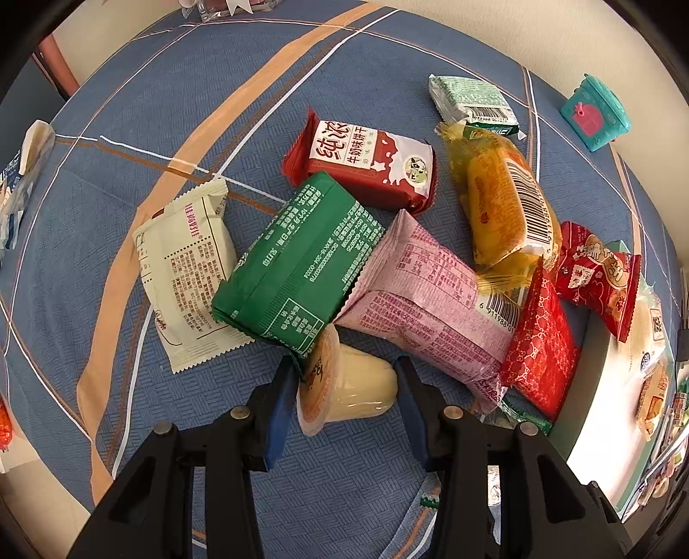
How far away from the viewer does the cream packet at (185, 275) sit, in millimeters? 108 mm
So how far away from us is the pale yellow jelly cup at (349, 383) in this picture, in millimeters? 91 mm
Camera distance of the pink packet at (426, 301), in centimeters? 10.0 cm
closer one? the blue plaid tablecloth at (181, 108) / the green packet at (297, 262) the green packet
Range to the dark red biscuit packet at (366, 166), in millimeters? 118 mm
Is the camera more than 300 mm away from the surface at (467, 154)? nope
